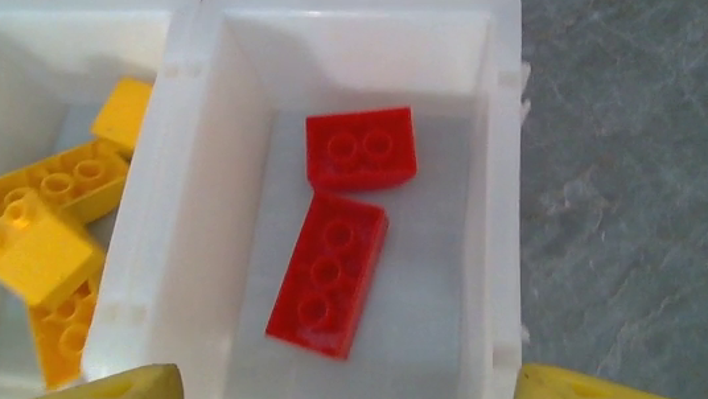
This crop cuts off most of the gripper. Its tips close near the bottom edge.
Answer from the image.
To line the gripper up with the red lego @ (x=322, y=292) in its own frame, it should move 0.01 m to the left and 0.06 m down.
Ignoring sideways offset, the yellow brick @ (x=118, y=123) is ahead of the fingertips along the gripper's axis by 0.16 m.
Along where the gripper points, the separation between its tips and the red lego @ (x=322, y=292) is 0.10 m.
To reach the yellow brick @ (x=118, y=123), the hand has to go left.
